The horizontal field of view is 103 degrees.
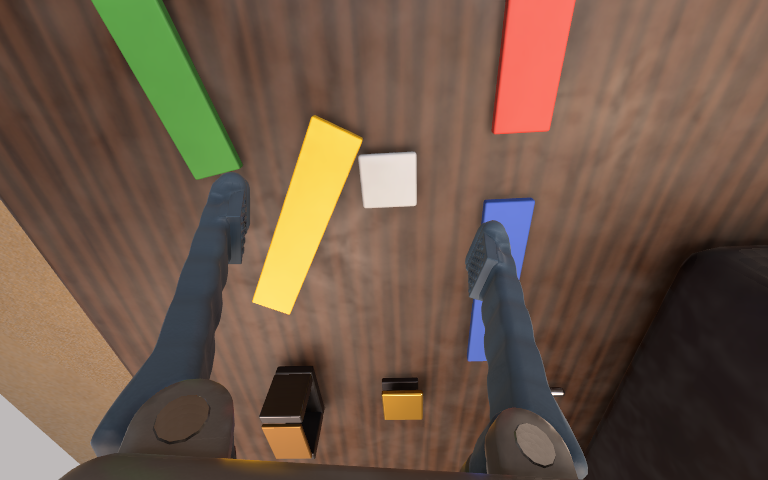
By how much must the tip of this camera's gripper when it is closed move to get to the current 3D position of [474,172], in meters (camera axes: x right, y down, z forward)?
(0.091, -0.050, 0.101)

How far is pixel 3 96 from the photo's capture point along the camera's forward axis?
0.254 meters

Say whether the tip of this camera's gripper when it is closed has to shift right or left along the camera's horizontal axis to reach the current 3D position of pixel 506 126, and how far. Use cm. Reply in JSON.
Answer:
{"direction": "right", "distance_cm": 10.8}

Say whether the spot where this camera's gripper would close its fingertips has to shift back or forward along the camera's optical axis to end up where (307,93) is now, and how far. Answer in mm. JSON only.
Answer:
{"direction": "forward", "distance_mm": 71}

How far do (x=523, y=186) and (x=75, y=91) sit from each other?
0.386 metres

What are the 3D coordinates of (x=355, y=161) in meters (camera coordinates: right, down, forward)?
(-0.025, -0.070, 0.274)

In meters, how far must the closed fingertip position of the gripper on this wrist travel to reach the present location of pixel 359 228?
0.133

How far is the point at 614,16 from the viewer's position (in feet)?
0.714

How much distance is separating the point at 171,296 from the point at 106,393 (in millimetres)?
2134

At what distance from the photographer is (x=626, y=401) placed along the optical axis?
0.383m

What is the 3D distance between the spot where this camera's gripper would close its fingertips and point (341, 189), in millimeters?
113

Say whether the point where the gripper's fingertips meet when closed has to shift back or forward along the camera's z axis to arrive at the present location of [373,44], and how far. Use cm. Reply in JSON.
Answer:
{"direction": "forward", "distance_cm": 5.3}

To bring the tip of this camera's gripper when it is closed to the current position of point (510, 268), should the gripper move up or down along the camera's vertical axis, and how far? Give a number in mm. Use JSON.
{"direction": "down", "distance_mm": 24}

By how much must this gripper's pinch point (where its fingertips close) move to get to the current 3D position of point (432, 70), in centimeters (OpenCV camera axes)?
(4.7, -12.0, 6.1)

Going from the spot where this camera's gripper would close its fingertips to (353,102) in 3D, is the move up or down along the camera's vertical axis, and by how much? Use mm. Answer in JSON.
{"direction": "up", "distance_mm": 101}

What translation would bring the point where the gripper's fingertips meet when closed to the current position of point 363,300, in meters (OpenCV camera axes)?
(-0.014, 0.080, 0.180)

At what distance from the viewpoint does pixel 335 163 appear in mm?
267

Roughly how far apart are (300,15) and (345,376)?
1.333 feet

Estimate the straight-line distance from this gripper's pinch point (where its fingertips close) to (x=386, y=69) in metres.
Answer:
0.136

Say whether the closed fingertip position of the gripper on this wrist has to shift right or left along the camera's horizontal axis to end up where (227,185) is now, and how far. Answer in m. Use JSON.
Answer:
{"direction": "left", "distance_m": 0.064}
